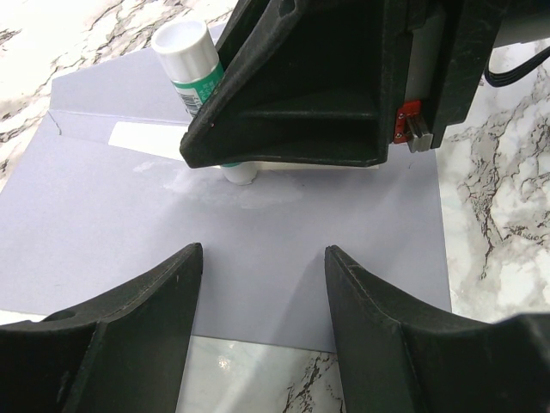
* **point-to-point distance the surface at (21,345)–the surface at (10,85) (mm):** 224
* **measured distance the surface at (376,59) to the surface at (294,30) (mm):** 24
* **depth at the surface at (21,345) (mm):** 45
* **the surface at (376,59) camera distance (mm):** 91
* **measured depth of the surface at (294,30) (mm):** 93
